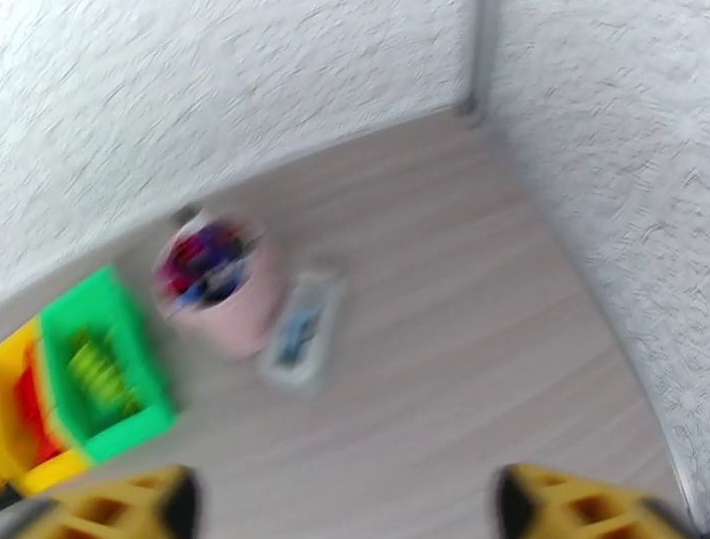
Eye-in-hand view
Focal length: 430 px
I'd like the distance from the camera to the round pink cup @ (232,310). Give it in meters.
Close to 0.349 m.
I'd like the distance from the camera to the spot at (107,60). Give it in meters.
Close to 0.355 m.
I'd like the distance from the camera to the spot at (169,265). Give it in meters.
Close to 0.332 m.
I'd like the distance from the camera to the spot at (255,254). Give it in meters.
Close to 0.339 m.
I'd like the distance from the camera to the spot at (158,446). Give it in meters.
Close to 0.382 m.
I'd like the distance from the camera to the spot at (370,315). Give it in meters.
Close to 0.432 m.
